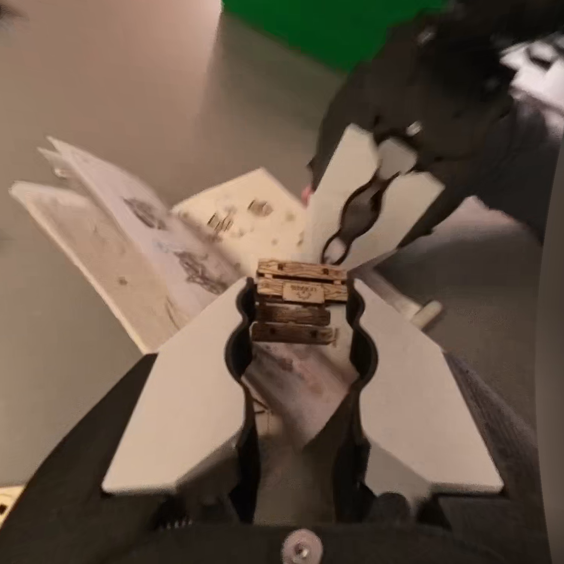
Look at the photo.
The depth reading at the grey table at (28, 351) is 172 mm.
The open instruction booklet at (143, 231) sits 158 mm from the camera.
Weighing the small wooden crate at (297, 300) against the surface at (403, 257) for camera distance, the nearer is the small wooden crate at (297, 300).
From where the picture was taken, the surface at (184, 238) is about 194 mm away.
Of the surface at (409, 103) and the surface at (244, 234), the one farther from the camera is the surface at (244, 234).
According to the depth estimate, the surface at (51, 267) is 200 mm from the camera.
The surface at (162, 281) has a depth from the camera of 143 mm.
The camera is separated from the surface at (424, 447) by 64 mm.
